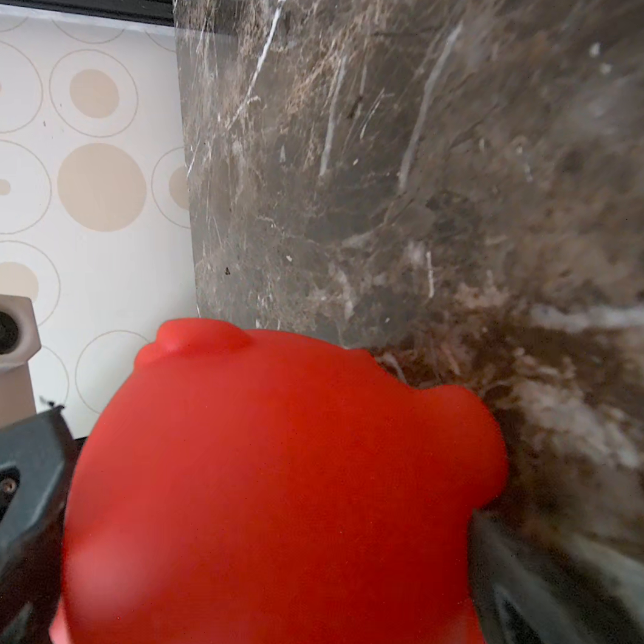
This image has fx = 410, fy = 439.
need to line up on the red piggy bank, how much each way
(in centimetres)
right 0.2, up 2.2
